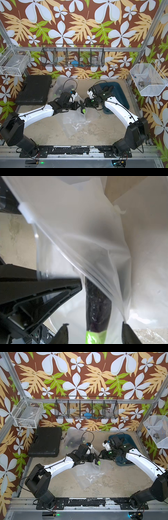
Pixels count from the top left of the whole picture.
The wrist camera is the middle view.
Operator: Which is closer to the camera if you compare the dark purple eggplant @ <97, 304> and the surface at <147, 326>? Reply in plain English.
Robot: Out of the dark purple eggplant @ <97, 304> and the surface at <147, 326>, closest to the camera is the dark purple eggplant @ <97, 304>.
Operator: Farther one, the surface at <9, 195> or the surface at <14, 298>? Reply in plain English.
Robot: Comparing the surface at <9, 195> with the surface at <14, 298>, the object at greater depth is the surface at <9, 195>.
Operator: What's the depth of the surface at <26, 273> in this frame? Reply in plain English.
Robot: The camera sees the surface at <26, 273> at a depth of 12.3 cm.
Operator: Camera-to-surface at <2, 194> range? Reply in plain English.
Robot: The surface at <2, 194> has a depth from the camera of 36.0 cm.
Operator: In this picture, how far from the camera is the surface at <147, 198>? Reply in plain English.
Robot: Relative to the camera, the surface at <147, 198> sits at a depth of 20.3 cm.
